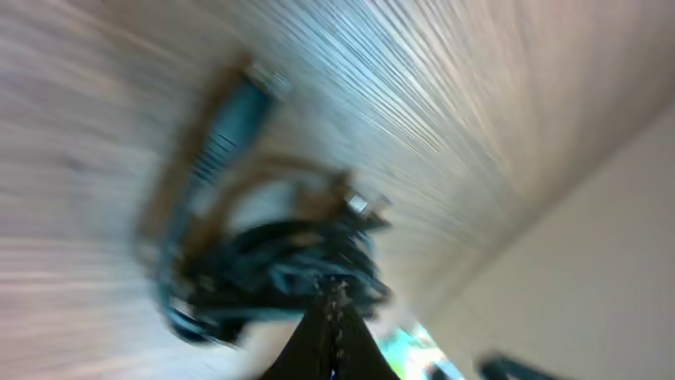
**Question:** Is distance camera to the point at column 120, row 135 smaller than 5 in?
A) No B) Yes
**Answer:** B)

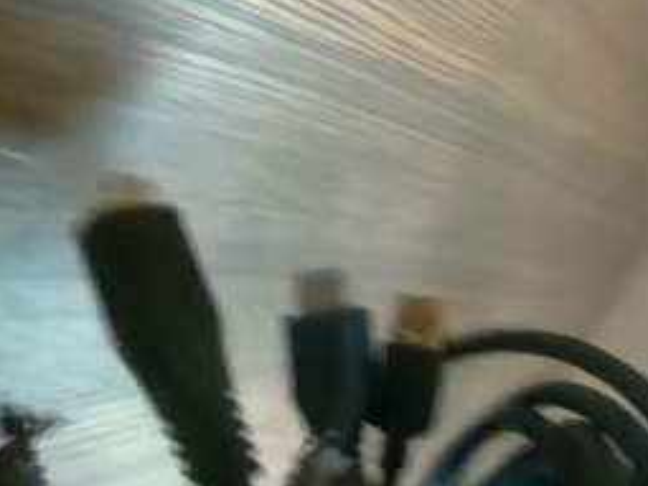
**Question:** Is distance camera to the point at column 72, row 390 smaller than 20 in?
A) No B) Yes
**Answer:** B)

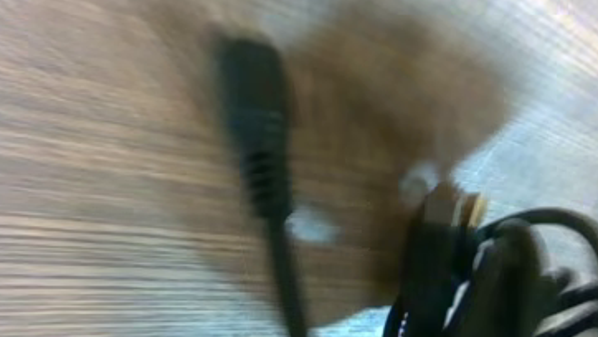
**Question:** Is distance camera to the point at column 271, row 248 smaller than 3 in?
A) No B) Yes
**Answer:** A)

